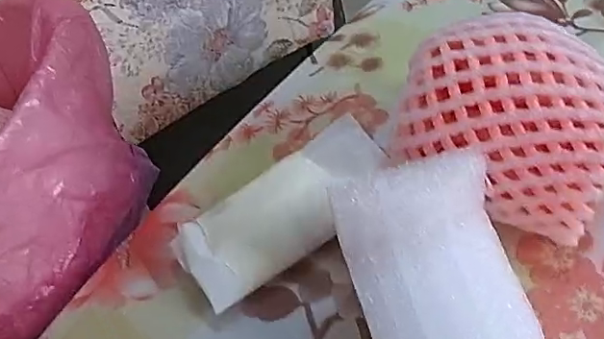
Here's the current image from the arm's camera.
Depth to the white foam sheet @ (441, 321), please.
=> 18.0 centimetres or so.
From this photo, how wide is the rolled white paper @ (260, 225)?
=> Probably around 3.9 centimetres.
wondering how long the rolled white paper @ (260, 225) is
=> I'd put the rolled white paper @ (260, 225) at 9.1 centimetres.
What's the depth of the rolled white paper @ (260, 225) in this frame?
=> 23.3 centimetres or so.
